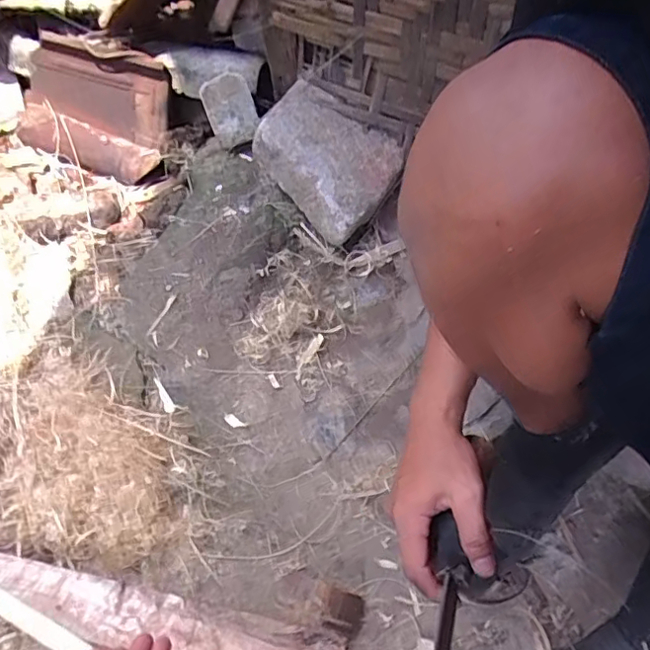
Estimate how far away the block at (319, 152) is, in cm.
80.5
